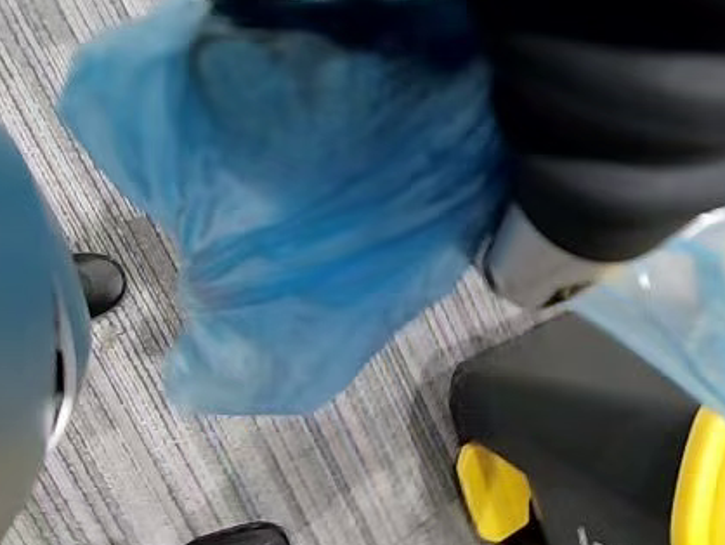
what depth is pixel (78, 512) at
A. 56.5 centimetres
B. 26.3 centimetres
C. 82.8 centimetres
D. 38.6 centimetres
A

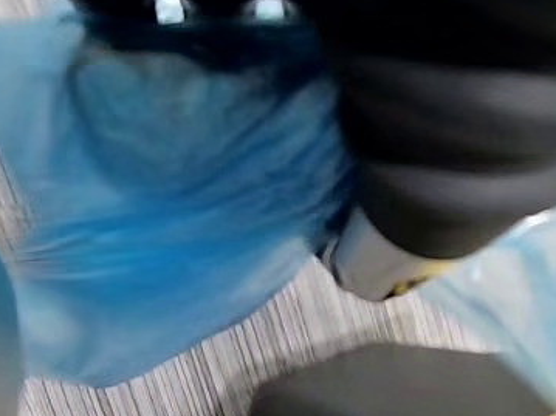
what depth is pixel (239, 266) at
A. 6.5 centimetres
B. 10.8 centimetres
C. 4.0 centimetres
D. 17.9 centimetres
B

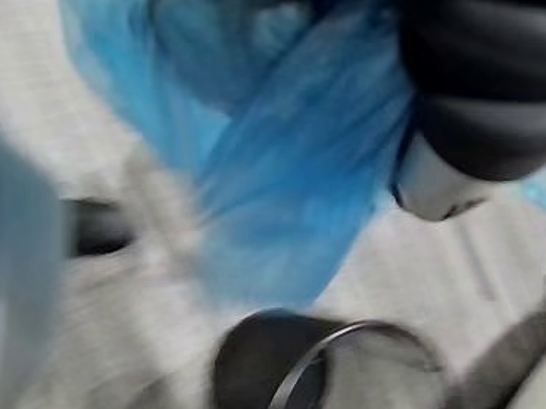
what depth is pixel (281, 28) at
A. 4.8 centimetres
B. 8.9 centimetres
B

